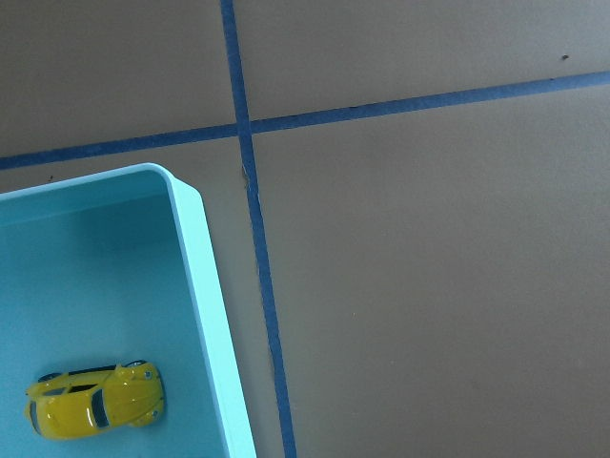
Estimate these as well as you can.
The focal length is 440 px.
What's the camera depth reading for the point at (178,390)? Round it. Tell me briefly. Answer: Estimated at 37 centimeters.
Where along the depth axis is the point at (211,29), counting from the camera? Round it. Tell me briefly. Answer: It's roughly 35 centimeters from the lens.
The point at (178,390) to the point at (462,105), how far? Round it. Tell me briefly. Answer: About 33 centimeters.
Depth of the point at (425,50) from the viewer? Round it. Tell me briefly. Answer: 35 centimeters from the camera.
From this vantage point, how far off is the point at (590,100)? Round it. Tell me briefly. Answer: 35 centimeters, roughly.
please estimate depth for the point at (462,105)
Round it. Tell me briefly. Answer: It's roughly 35 centimeters from the lens.
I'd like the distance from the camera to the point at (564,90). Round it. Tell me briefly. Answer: Estimated at 35 centimeters.
